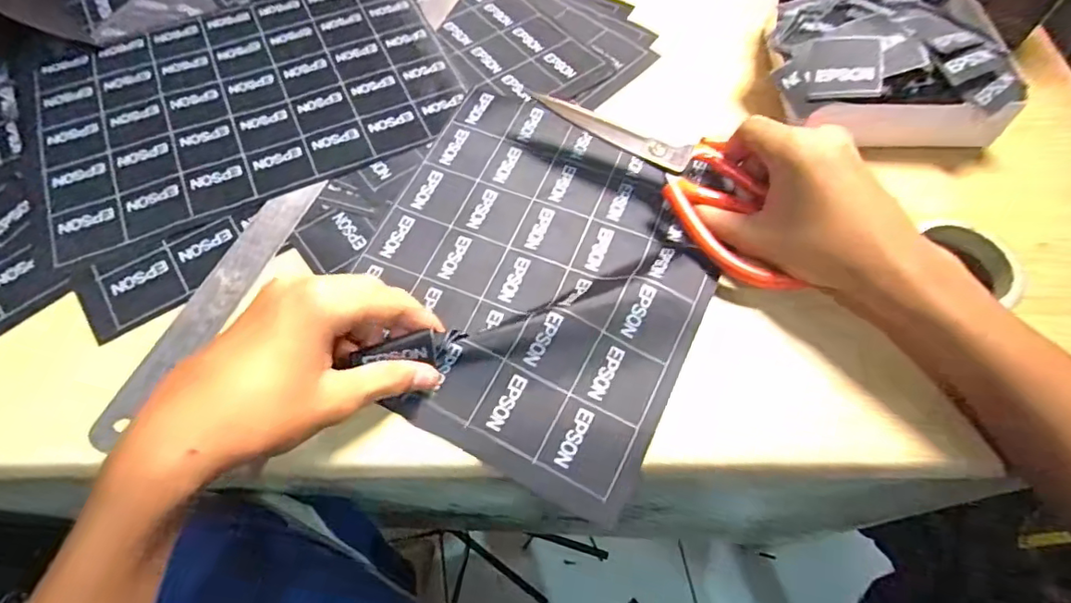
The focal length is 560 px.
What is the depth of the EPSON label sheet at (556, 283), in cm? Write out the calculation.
Edges: (380, 224), (674, 386)
True size ≈ 20.2 cm
Apparent size = sqrt((674 - 380)^2 + (386 - 224)^2) = 336 px
Distance from the camera = focal length * true size / apparent size = 560 * 20.2 / 336 = 33.7 cm
